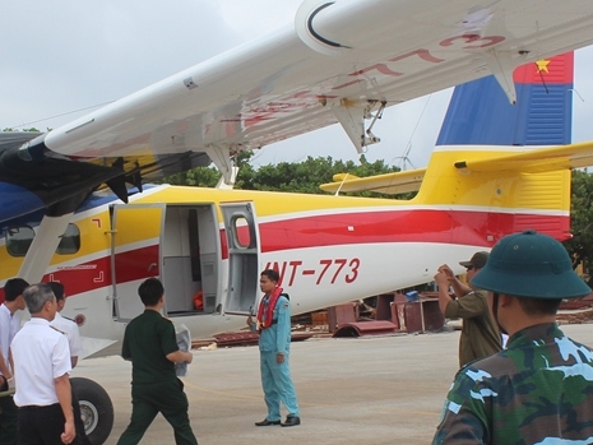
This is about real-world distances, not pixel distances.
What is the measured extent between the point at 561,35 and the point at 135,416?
14.2 feet

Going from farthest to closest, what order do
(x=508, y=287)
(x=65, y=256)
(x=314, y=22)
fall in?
1. (x=65, y=256)
2. (x=314, y=22)
3. (x=508, y=287)

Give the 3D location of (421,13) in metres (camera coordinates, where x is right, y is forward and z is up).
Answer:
(0.82, 7.66, 1.40)

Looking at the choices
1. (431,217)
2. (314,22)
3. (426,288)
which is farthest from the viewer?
(426,288)

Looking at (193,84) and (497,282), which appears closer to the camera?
(497,282)

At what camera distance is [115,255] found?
39.8 ft

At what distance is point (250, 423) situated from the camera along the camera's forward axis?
40.9 ft

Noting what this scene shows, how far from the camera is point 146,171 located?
37.7ft

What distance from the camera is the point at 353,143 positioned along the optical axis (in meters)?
10.3

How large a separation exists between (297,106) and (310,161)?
36.9 meters

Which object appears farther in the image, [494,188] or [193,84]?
[494,188]

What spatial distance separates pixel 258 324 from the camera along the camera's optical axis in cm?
1215

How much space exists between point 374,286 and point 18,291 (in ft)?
20.1

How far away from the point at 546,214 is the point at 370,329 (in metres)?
14.6

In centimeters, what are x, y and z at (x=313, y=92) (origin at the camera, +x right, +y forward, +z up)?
(13, 970, 112)

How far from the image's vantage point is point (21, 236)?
37.6 ft

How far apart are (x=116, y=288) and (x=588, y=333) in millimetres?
17740

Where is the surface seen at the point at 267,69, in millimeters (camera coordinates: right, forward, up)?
(-239, 8719, 1194)

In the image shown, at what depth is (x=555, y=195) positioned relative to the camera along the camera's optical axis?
48.8 feet

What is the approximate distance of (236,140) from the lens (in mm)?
11129

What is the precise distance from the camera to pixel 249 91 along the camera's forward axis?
9.24 metres

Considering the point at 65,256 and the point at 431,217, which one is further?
the point at 431,217

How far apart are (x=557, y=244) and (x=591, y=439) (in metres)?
0.51
